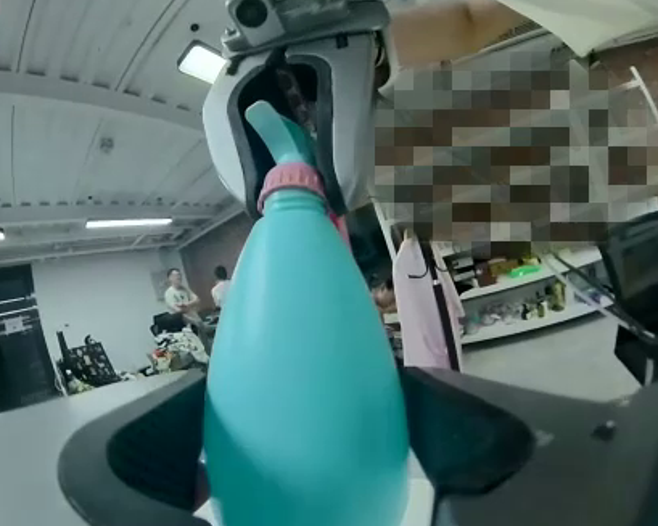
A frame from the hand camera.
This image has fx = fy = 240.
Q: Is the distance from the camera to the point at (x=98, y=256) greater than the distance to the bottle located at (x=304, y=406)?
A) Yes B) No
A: A
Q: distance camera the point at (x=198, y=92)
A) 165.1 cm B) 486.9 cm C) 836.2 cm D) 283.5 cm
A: A
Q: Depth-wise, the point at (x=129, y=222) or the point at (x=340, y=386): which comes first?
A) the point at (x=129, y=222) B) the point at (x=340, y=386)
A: B
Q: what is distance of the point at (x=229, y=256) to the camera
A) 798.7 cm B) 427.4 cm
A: B
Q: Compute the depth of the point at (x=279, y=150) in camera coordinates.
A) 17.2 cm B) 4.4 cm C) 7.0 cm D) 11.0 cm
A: D
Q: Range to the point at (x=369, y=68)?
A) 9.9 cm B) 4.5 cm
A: A
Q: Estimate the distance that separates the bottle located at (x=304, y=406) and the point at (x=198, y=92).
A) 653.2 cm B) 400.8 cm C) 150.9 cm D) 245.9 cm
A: D
